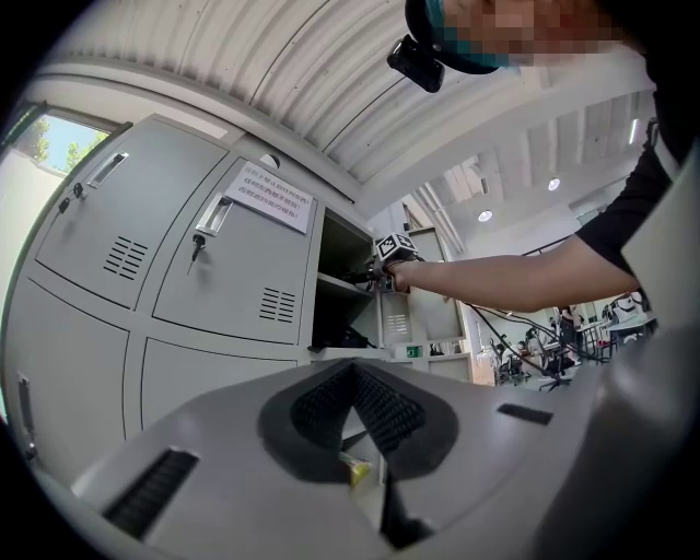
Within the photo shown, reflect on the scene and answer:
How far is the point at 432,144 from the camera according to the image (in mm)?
980

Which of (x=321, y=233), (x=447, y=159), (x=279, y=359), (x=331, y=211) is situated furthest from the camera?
(x=447, y=159)

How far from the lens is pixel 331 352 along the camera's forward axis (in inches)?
14.17

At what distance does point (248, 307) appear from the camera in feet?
0.88

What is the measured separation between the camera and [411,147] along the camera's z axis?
1.14 m

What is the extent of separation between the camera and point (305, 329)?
0.33 meters

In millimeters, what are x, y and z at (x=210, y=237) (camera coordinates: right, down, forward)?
(-263, -77, 246)

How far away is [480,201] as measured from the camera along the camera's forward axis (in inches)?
164.87

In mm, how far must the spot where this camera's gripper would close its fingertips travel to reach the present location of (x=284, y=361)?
241

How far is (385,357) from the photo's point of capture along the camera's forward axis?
1.588 ft

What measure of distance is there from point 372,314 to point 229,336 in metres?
0.46

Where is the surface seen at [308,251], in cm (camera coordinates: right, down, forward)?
(-11.1, -7.3, 41.0)

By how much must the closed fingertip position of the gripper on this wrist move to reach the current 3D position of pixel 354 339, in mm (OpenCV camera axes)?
(1, 154, 437)

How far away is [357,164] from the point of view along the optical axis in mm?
1352

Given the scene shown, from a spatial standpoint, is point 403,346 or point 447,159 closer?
point 403,346

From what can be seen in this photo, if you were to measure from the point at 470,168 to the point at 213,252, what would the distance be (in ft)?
17.94

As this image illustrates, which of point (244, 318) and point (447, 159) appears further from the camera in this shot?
point (447, 159)

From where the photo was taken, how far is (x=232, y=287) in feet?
0.84

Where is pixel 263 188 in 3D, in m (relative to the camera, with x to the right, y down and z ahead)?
(-0.225, -0.229, 0.355)

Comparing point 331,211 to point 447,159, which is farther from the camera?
point 447,159

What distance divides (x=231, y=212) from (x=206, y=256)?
0.11m

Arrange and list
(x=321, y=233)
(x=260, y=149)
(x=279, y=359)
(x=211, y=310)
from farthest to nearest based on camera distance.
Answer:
(x=260, y=149) → (x=321, y=233) → (x=279, y=359) → (x=211, y=310)

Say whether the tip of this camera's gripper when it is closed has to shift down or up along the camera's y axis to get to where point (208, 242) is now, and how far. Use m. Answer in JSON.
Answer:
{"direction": "up", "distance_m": 0.122}

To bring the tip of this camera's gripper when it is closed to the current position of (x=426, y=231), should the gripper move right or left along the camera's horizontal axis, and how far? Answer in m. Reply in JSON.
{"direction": "right", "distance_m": 0.277}

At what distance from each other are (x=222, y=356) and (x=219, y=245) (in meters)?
0.20

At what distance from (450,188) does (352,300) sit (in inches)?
199.95

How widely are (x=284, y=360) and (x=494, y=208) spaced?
22.362 ft
